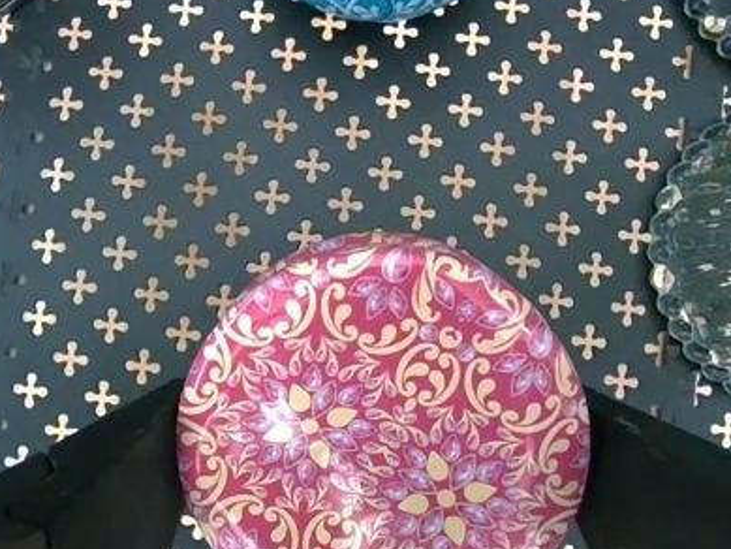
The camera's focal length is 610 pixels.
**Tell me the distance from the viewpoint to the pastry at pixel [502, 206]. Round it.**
I can't spot any pastry.

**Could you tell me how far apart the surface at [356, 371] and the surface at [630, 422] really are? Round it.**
approximately 4 centimeters

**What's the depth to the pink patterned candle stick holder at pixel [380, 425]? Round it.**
approximately 9 centimeters

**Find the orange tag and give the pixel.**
I can't see the orange tag here.

